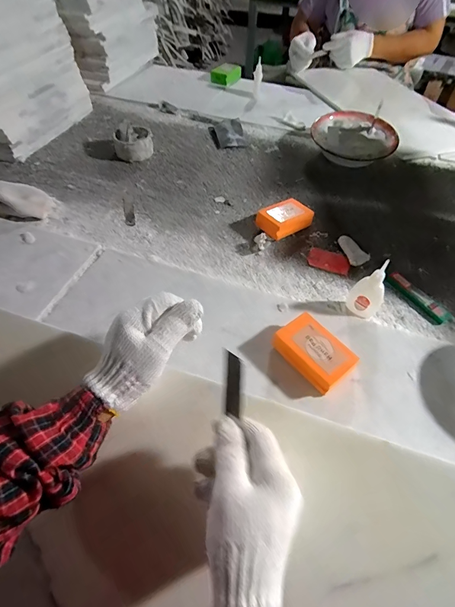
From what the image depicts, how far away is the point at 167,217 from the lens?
2.070 ft

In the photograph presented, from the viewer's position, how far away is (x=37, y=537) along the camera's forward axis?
325 mm

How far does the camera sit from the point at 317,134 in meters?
0.759

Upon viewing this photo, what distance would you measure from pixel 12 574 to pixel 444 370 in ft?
1.731

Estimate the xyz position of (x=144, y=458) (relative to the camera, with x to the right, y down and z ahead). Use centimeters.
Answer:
(-8.3, 15.6, 33.8)

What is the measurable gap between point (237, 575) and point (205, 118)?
3.042 ft

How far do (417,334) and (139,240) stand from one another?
46.5 centimetres

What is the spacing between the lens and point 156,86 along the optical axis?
0.993 metres

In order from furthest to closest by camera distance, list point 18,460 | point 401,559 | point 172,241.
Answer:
point 172,241
point 401,559
point 18,460

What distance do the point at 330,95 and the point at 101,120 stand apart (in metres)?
0.794

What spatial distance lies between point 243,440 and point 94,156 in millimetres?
742

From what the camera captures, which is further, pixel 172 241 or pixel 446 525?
pixel 172 241

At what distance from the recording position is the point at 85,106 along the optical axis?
33.35 inches

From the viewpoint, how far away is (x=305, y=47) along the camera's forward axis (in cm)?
100.2

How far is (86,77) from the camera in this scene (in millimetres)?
923

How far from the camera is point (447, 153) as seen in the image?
0.801 meters

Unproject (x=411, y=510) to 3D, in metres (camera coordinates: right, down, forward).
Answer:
(0.168, 0.189, 0.307)

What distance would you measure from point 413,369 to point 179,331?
1.038ft

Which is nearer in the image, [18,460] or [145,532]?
[18,460]

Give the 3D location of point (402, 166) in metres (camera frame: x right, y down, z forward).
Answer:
(0.401, -0.314, 0.769)

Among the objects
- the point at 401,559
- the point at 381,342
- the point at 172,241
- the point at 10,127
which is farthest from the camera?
the point at 10,127

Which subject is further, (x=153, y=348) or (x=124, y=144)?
(x=124, y=144)

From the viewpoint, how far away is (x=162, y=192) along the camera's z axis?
0.683m
